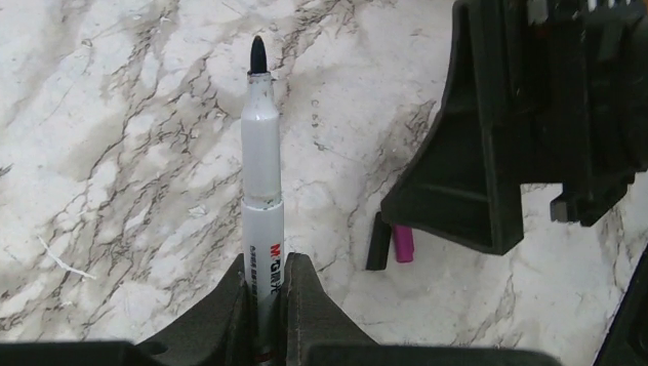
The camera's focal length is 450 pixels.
Query: hey which is further back, the spot at (x=386, y=144) or the spot at (x=36, y=179)
Answer in a sentence.
Result: I'd go with the spot at (x=386, y=144).
Query: Please compute the straight-line distance between the spot at (x=32, y=335) and the spot at (x=361, y=82). Roughly is fine. Tell me briefly.
Result: Looks like 278 millimeters.
Query: How much farther into the scene does the spot at (x=361, y=82) lie than the spot at (x=601, y=161)? Roughly is fine. Tell me briefly.
Result: About 179 millimeters.
